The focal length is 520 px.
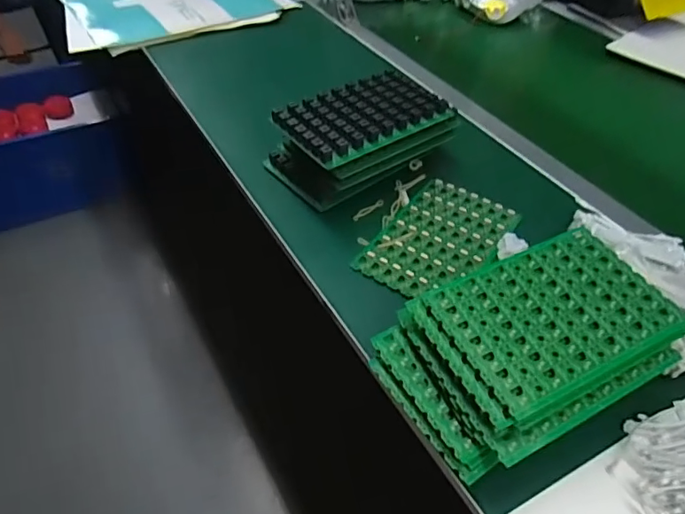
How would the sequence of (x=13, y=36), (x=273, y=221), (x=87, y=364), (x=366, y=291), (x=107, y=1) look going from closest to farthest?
1. (x=366, y=291)
2. (x=273, y=221)
3. (x=107, y=1)
4. (x=87, y=364)
5. (x=13, y=36)

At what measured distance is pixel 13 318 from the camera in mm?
1427

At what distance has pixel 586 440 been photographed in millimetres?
423

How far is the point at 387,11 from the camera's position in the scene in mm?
1064

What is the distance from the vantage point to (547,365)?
1.263 ft

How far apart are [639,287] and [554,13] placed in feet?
2.670

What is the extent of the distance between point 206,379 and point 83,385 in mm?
312

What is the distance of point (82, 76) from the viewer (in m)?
1.656

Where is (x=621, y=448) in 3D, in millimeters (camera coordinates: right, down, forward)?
(229, 157, 420)

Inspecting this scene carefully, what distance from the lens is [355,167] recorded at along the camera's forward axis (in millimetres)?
576

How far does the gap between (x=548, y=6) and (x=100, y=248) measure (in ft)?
4.416

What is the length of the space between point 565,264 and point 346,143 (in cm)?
25.1

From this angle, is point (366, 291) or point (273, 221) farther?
point (273, 221)

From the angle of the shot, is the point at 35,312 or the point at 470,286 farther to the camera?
the point at 35,312

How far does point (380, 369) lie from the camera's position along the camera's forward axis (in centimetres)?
43.2

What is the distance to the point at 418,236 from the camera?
0.575 metres

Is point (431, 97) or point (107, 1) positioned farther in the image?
point (107, 1)

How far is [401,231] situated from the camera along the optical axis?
1.901 feet

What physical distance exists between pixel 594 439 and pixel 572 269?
14.2 cm

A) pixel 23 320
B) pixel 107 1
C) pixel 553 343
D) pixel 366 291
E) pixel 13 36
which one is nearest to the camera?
pixel 553 343

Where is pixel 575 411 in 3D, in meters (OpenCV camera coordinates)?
(0.174, 0.115, 0.382)

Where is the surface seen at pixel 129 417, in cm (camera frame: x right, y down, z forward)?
(-50.4, 38.2, 123.6)

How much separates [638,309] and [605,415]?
0.311 feet
